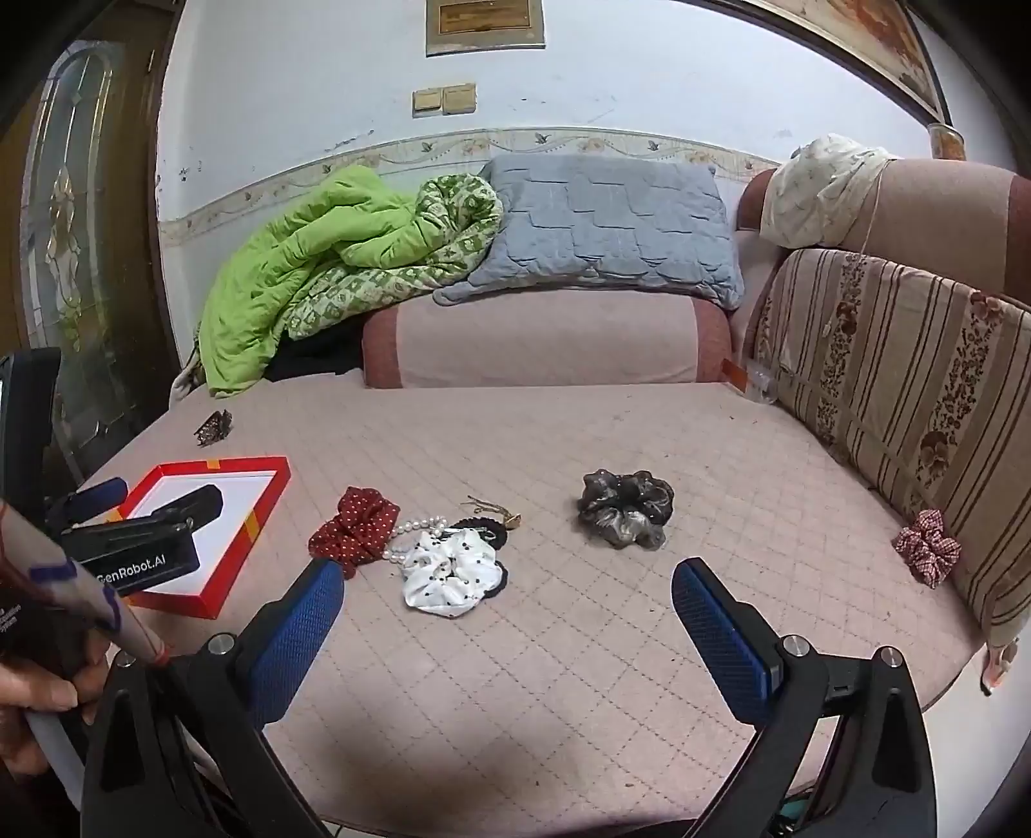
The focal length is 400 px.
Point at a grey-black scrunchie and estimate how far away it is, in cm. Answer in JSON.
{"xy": [620, 507], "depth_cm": 37.5}
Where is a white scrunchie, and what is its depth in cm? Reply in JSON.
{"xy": [449, 577], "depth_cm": 30.1}
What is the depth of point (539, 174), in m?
0.72
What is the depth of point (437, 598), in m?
0.29
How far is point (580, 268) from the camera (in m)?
0.72
